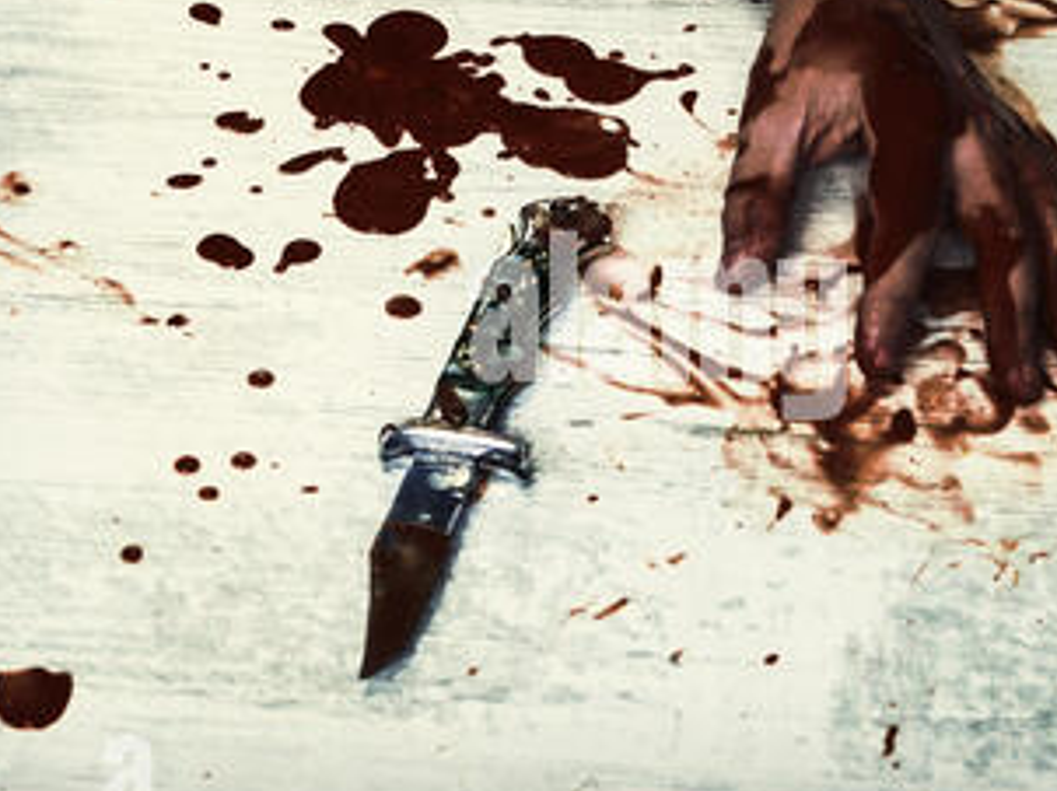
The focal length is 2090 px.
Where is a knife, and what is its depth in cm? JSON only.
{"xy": [470, 418], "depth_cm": 90.0}
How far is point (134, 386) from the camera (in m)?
0.911
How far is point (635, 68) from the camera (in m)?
1.043
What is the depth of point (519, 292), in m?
0.941
